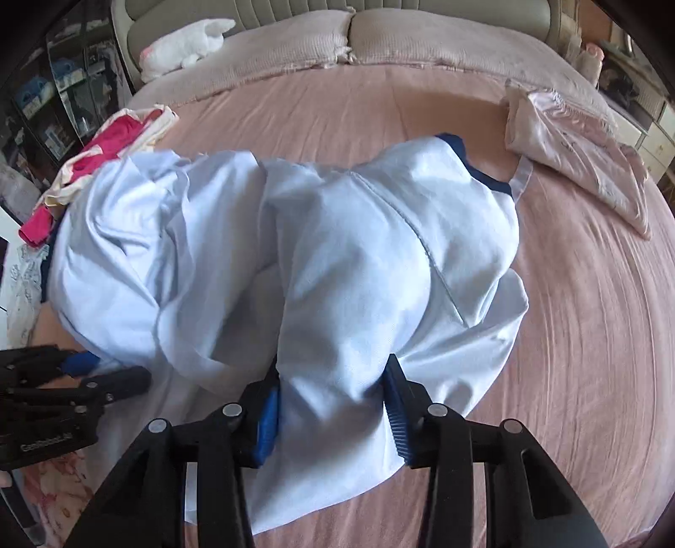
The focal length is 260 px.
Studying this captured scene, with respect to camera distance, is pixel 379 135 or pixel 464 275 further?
pixel 379 135

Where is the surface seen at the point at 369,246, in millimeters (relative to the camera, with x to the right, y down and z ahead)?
(14, -19, 108)

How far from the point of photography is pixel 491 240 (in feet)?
0.394

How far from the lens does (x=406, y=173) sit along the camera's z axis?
12.5cm

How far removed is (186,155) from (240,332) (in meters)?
0.282

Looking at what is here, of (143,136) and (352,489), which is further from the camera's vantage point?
(143,136)

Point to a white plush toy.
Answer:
(185, 46)

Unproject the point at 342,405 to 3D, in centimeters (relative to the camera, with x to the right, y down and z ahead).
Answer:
(0.2, 4.3, 9.1)

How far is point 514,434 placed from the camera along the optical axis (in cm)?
5.6

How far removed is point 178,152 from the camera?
0.927ft

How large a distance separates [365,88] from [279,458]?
0.411 m

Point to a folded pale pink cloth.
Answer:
(578, 147)

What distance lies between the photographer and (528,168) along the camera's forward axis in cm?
18.5

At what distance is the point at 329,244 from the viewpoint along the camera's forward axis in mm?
109

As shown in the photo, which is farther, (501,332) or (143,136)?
(143,136)

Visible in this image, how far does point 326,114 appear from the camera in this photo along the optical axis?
25.6 centimetres

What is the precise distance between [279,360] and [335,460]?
0.046m

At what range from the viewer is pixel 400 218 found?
117 millimetres

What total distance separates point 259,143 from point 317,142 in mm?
69
